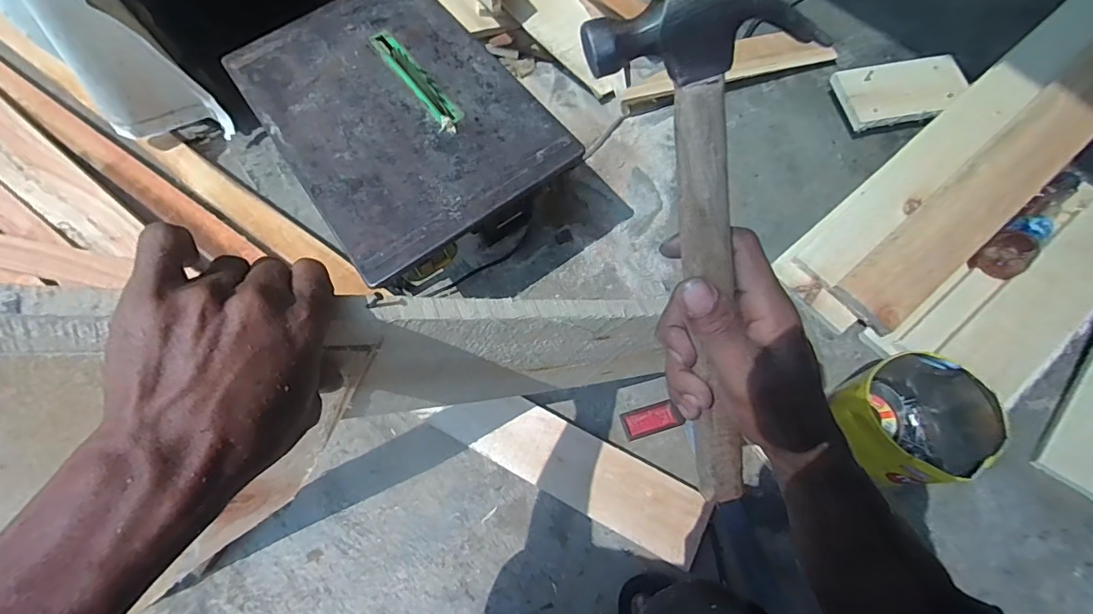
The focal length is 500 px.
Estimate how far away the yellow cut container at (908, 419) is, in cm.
63.1
